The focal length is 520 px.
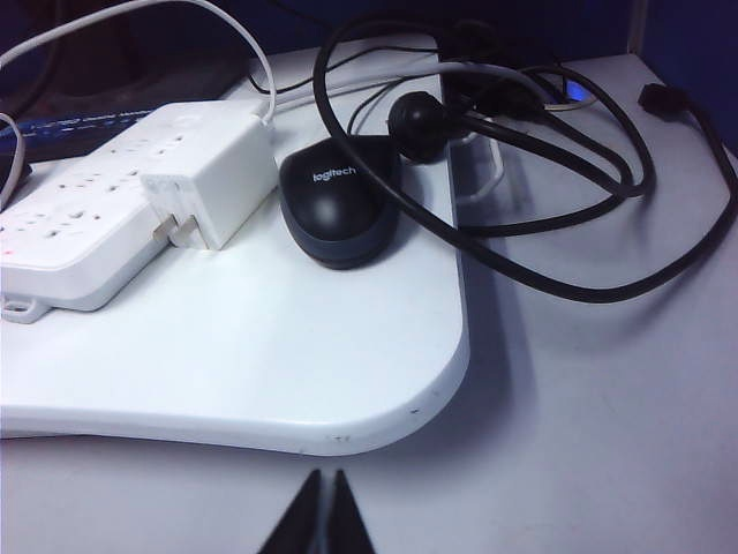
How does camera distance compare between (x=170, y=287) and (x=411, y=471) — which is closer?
(x=411, y=471)

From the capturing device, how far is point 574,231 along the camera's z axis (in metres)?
0.334

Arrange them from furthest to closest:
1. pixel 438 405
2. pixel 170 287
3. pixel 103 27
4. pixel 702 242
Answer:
pixel 103 27
pixel 702 242
pixel 170 287
pixel 438 405

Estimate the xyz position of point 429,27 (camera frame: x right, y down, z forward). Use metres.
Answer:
(0.053, -0.242, 0.514)

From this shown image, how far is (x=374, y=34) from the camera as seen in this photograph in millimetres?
536

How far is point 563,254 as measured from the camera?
318 mm

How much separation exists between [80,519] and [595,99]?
1.589 ft

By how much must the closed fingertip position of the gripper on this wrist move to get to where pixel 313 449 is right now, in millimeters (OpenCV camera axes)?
(-12, 22, 81)

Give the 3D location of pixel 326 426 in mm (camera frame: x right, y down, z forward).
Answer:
(-16, 51, 175)

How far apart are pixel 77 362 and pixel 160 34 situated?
0.446m

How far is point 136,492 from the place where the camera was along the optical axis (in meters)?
0.227

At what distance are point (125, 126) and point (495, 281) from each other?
0.321 m

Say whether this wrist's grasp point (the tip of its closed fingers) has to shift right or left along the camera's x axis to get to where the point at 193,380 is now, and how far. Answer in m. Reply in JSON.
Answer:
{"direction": "left", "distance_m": 0.061}

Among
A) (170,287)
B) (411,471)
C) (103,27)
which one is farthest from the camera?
(103,27)

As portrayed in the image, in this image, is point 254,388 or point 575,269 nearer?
point 254,388

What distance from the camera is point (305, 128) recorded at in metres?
0.382

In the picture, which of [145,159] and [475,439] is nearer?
[475,439]

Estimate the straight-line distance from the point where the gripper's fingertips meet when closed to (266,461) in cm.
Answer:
14.7

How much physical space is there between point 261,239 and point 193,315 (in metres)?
0.058

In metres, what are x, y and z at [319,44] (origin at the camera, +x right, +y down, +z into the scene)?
(-0.058, -0.239, 0.545)

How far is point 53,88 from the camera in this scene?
0.485m

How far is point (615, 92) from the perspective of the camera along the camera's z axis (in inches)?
19.02

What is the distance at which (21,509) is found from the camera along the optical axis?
226 millimetres

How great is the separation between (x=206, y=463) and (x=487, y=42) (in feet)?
1.483

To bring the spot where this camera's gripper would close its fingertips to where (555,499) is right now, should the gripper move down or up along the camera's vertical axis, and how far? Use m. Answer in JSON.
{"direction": "down", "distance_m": 0.048}

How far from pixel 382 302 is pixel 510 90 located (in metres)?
0.320

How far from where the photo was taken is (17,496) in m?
0.232
